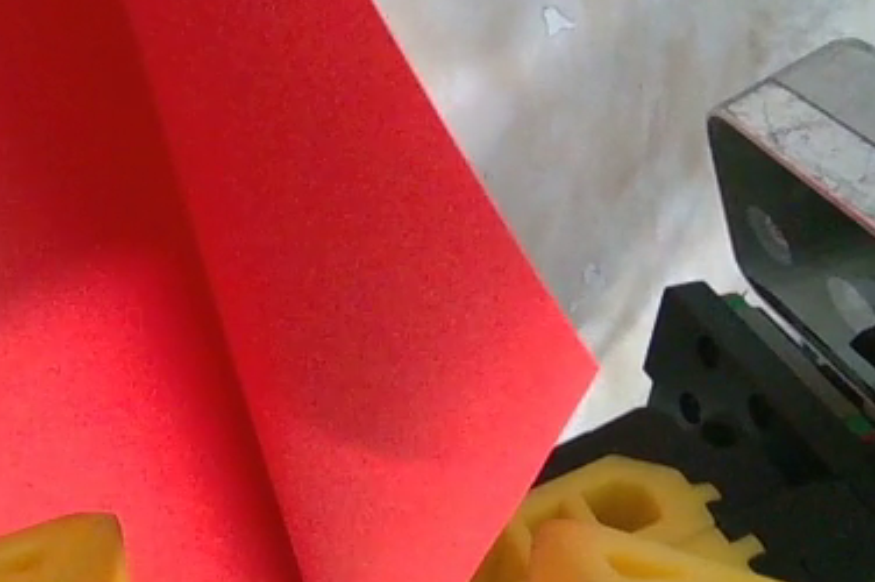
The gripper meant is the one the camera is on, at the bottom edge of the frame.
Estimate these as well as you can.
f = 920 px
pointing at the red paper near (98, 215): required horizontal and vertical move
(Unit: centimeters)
2.9 cm to the left / 2.2 cm up
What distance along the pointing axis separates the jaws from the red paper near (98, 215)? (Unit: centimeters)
3.7 cm
